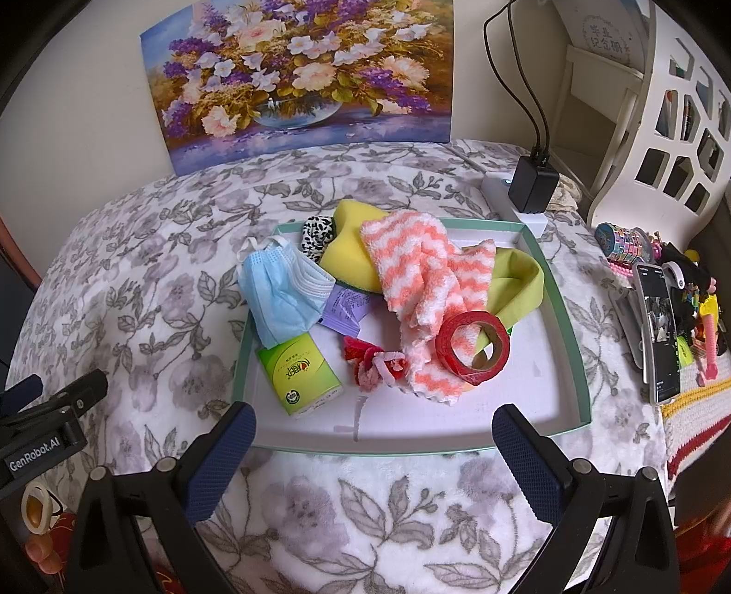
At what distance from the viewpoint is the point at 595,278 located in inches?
11.03

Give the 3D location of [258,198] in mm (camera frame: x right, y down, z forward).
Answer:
(-161, -152, 391)

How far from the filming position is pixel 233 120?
43.8cm

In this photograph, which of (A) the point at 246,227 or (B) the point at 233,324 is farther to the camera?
(A) the point at 246,227

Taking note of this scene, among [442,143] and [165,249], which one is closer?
[165,249]

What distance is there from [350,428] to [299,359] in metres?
0.069

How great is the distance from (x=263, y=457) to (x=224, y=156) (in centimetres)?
56.3

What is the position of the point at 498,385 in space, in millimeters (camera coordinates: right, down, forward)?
(114, 74, 216)

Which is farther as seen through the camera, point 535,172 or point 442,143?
point 442,143

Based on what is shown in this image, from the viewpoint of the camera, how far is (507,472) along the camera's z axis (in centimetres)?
17.4

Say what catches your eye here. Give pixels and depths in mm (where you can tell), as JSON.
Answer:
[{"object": "blue face mask", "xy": [281, 291], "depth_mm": 222}, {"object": "yellow-green band", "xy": [519, 282]}, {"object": "red tape roll", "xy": [473, 347], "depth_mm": 202}, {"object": "white shelf", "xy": [667, 134]}, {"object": "flower painting", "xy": [297, 74]}, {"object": "phone", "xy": [658, 328]}]

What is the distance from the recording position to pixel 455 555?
138mm

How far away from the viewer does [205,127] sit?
1.439ft

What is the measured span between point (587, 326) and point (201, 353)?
41.6cm

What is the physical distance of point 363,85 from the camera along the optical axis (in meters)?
0.402

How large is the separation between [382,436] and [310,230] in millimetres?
214

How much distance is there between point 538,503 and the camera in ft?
0.189

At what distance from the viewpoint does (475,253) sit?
0.772 ft
